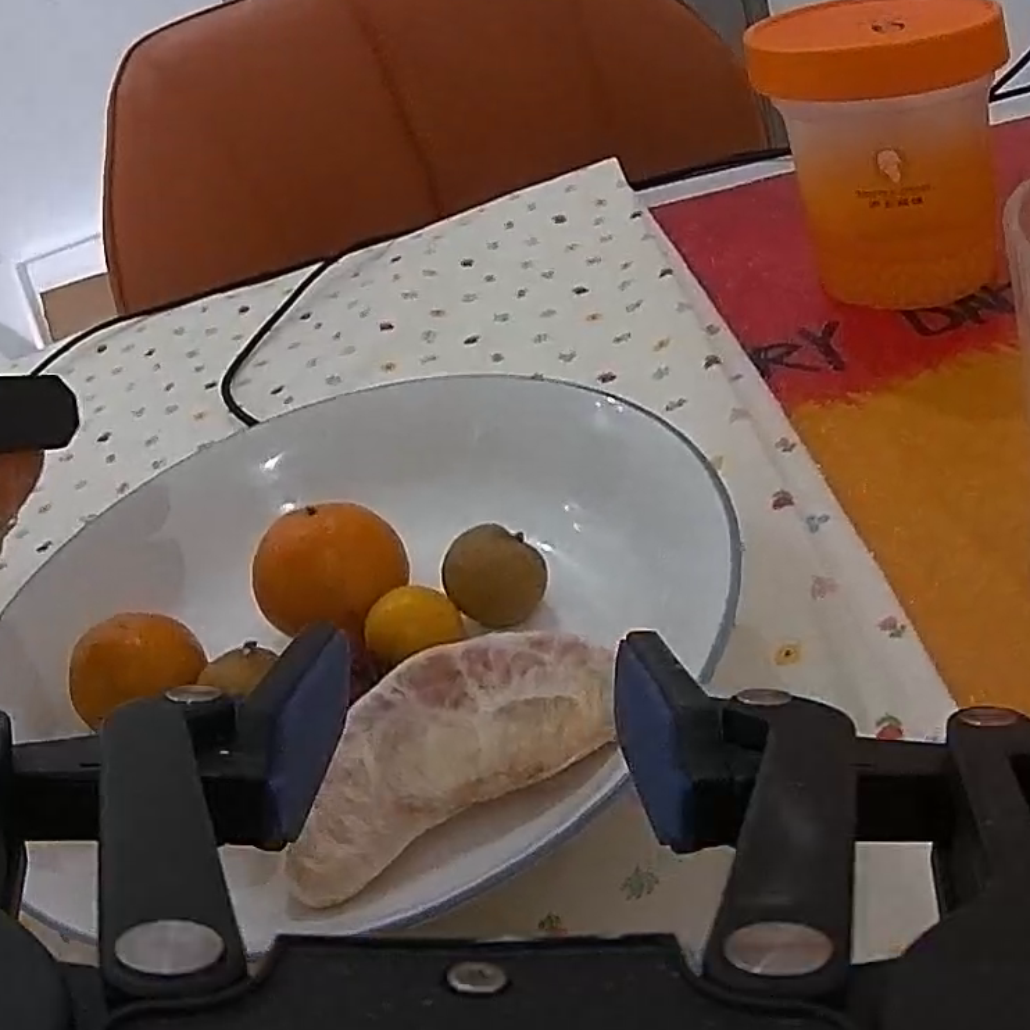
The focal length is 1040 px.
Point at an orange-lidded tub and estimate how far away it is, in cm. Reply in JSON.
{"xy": [886, 145], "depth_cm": 34.0}
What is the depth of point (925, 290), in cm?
36.7
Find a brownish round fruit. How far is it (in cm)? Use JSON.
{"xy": [496, 573], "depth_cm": 26.0}
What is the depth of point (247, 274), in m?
0.652
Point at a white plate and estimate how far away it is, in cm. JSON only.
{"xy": [626, 457], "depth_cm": 27.8}
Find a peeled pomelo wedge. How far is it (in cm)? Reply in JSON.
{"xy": [461, 757], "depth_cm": 21.4}
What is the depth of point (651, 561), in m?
0.253
